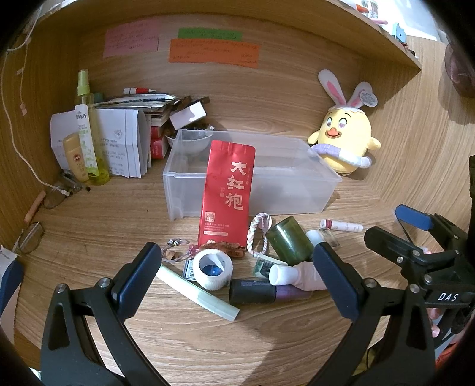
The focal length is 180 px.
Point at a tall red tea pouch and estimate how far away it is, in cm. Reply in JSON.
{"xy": [225, 210], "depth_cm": 20.3}
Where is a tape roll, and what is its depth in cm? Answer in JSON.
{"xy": [211, 264], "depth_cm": 17.6}
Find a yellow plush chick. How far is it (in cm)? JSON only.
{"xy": [343, 138], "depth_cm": 35.8}
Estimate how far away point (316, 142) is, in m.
0.474
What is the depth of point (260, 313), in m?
0.156
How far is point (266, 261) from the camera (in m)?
0.186
